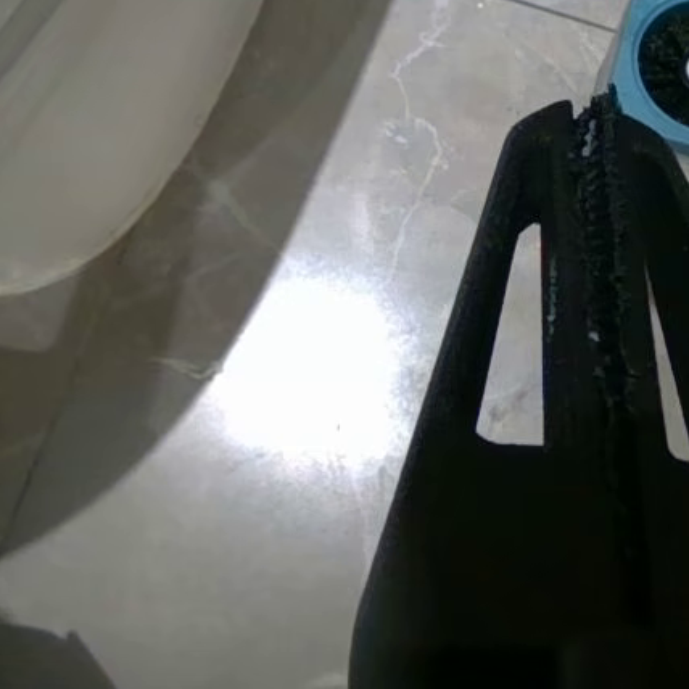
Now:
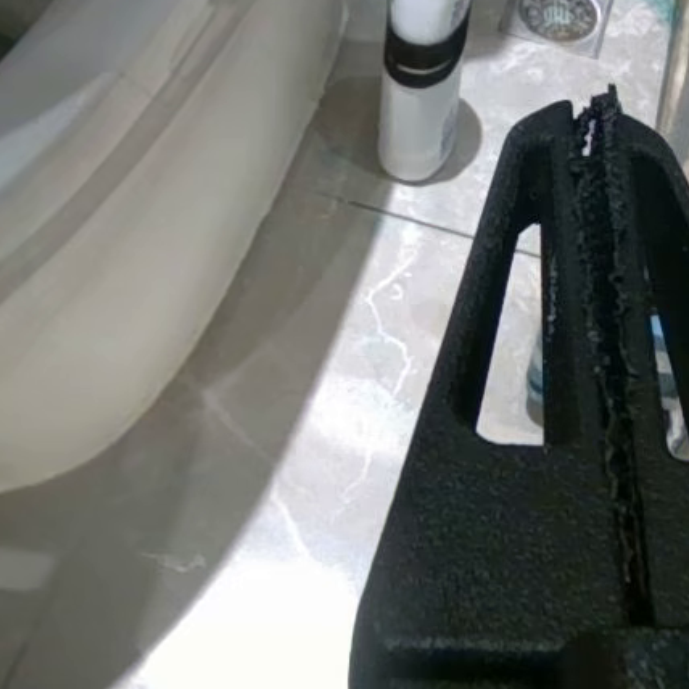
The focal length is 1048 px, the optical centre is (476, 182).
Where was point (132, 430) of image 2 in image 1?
[137, 225]
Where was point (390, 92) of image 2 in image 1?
out of view
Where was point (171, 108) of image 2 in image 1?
out of view
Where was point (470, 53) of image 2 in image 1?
out of view
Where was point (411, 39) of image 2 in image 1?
out of view
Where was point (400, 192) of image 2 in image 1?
out of view
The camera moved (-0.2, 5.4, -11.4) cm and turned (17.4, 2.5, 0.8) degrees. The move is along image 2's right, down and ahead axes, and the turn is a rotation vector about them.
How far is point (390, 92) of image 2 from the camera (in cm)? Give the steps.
Same point in image 1: out of view, so can't triangulate
Depth ≈ 80.8 cm
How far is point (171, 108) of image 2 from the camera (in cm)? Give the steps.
Same point in image 1: out of view, so can't triangulate
Depth ≈ 51.6 cm
